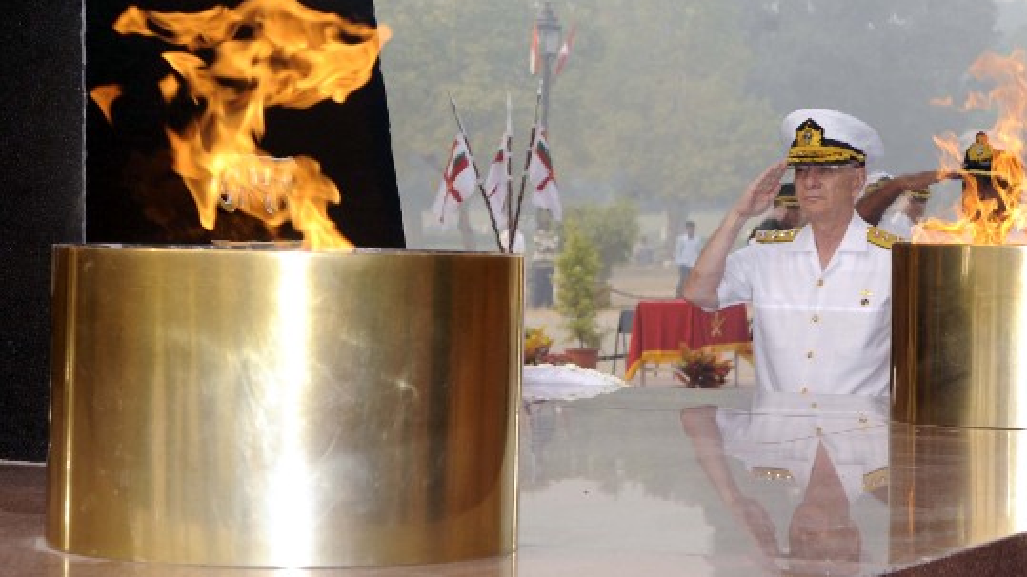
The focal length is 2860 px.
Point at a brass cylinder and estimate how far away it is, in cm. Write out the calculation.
Location: (282, 406)
Endpoints: (54, 402), (515, 406)
Apparent size = sqrt((515 - 54)^2 + (406 - 402)^2) = 461 px
Real size ≈ 55.0 cm
Depth = focal length * real size / apparent size = 2860 * 55.0 / 461 = 341.2 cm
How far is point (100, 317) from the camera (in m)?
3.434
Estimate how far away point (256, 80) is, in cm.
381.4
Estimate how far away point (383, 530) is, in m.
3.409
